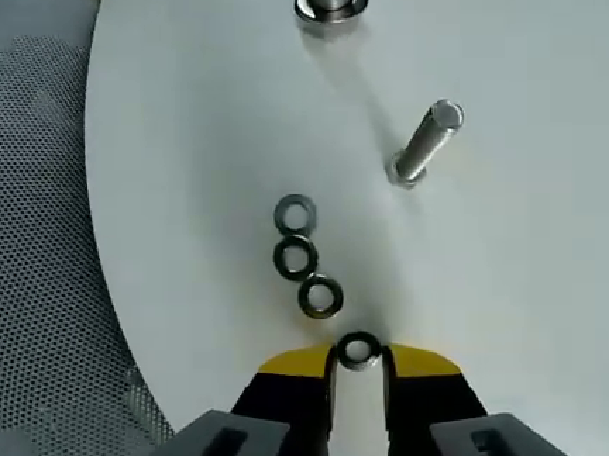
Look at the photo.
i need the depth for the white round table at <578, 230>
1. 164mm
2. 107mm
2

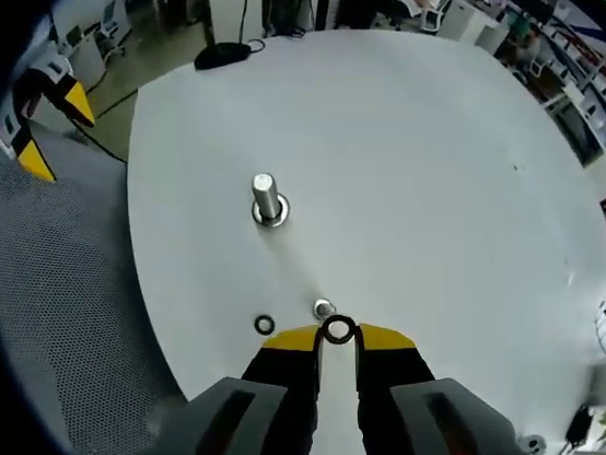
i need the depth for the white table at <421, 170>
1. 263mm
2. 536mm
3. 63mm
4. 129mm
1

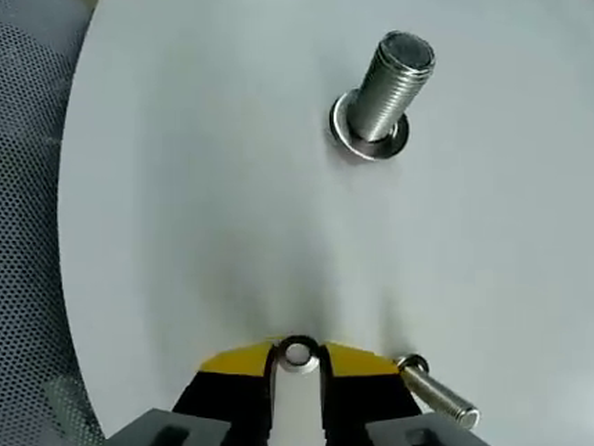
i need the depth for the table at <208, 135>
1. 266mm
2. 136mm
2

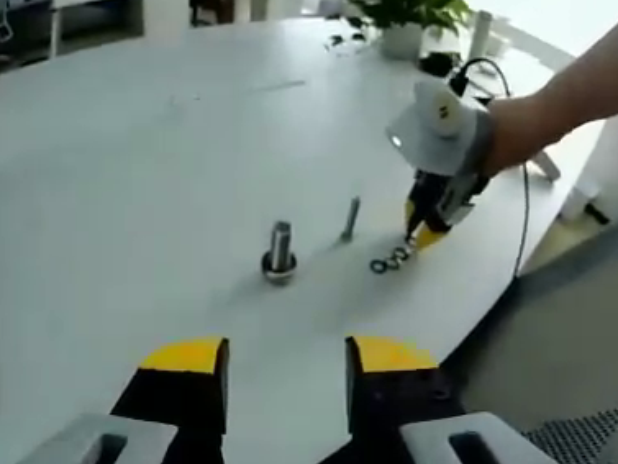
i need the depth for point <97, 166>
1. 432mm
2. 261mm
1

